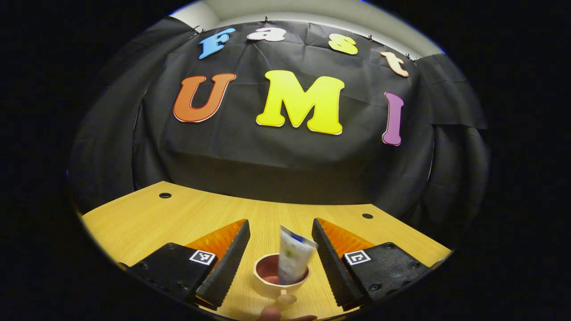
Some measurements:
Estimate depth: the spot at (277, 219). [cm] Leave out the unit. 42.7
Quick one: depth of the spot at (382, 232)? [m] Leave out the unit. 0.320
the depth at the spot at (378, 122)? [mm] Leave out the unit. 525
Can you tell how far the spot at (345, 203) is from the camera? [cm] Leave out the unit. 60.9
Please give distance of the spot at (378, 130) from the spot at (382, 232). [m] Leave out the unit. 0.487
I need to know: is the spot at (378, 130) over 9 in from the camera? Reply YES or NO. YES
